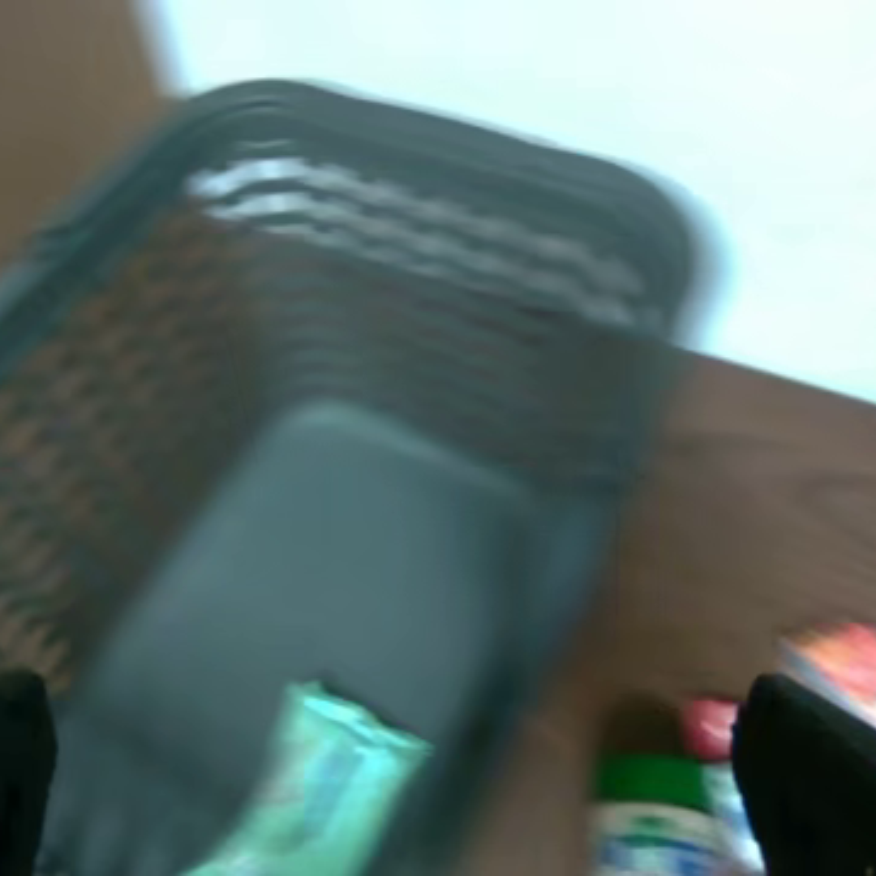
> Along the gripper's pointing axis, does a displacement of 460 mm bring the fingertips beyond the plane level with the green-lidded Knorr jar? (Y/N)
Y
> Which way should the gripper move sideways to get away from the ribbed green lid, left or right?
left
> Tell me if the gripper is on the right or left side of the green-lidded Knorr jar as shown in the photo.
left
